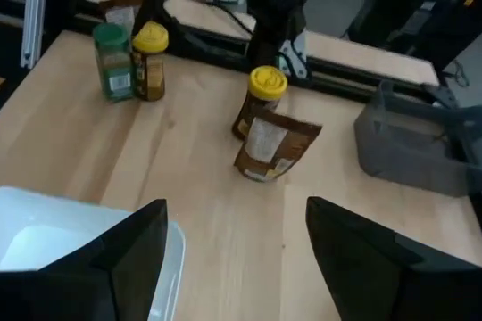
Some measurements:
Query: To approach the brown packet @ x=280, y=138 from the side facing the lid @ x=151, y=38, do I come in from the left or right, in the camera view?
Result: Left.
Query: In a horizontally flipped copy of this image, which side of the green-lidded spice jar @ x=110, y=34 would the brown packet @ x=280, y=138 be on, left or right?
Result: Left.
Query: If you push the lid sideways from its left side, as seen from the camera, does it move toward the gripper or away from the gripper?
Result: Toward the gripper.
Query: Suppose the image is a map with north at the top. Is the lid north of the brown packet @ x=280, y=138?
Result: Yes.
